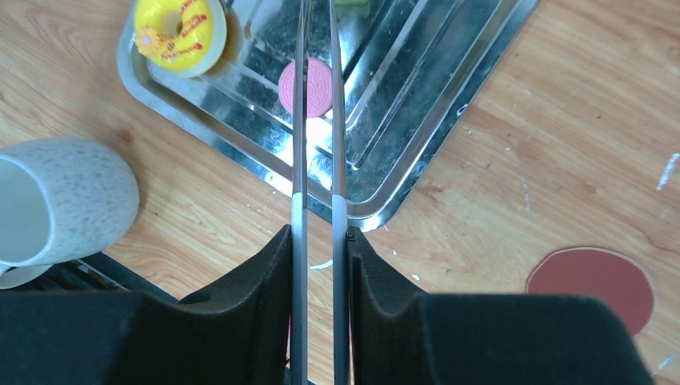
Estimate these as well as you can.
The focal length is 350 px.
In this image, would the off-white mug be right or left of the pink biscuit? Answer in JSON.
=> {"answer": "left"}
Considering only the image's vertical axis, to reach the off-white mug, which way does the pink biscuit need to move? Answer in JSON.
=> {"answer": "down"}
